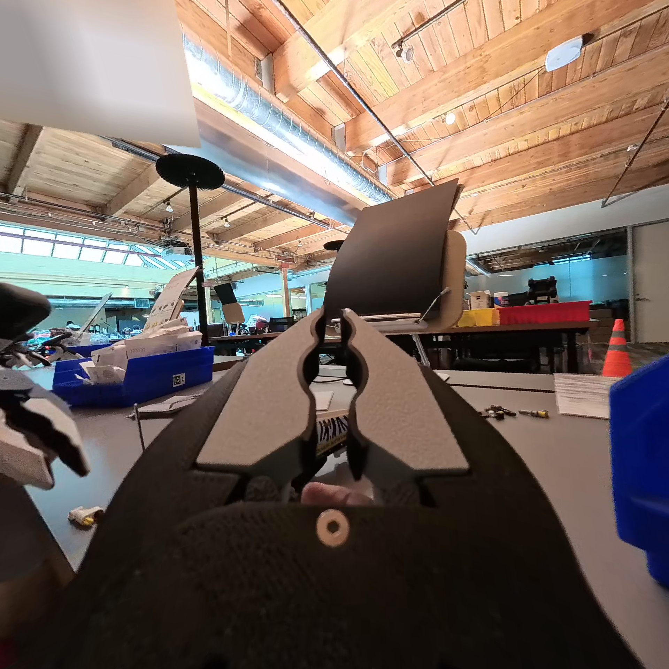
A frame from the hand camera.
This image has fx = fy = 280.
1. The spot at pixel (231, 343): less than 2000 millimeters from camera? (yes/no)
no
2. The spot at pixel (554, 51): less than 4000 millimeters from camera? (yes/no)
yes
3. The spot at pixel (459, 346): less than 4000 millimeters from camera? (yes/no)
yes
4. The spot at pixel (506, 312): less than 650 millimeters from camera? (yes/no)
no
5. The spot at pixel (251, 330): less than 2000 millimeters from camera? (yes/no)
no
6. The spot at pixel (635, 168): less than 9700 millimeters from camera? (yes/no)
yes
